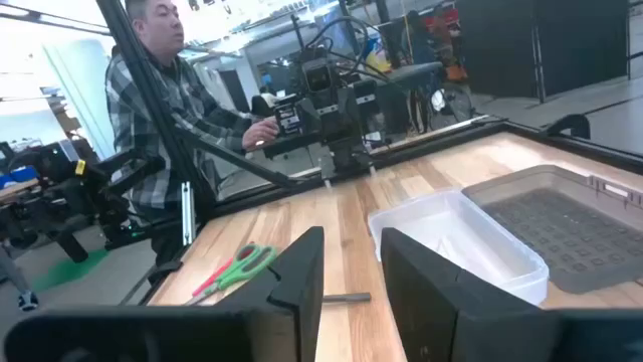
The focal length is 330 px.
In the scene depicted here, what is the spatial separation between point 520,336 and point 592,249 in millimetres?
369

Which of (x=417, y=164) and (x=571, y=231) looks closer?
(x=571, y=231)

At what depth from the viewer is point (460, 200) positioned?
1.425ft

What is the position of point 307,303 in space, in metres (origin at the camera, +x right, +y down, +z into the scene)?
(-0.003, 0.025, 0.068)

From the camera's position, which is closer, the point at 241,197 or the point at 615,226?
the point at 615,226

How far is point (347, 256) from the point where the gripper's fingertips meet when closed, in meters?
0.351

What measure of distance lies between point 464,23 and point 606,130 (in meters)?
1.902

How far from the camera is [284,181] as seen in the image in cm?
79.5

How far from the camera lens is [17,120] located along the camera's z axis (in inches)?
131.22

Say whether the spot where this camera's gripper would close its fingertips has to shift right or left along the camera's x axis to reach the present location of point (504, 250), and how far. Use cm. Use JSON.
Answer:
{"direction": "right", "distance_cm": 17.9}

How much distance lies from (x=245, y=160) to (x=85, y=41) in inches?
159.83

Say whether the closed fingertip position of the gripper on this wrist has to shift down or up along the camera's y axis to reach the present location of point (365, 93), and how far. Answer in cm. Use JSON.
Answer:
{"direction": "up", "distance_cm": 17.9}

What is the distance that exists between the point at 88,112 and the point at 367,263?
4.373 metres

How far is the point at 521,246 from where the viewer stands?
307 mm

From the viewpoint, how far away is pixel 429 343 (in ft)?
0.232

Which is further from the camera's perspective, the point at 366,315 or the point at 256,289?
the point at 366,315

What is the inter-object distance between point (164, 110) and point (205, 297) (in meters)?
0.460

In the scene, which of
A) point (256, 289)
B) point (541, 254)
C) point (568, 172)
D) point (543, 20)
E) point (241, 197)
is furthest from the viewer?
point (543, 20)

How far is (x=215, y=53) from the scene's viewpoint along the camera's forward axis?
139.07 inches

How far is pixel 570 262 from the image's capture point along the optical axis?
0.313 meters

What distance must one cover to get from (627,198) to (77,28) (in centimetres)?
473.4

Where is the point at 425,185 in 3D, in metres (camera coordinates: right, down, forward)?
(0.184, 0.005, 0.581)

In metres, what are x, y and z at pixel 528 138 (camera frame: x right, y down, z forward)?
(0.412, -0.088, 0.646)

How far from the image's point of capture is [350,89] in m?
0.572

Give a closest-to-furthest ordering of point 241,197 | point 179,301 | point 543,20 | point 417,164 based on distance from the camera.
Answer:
point 179,301 < point 417,164 < point 241,197 < point 543,20

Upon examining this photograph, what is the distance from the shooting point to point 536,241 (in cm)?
35.3

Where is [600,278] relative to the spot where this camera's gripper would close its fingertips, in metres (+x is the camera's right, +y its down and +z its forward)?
(0.237, 0.066, 0.179)
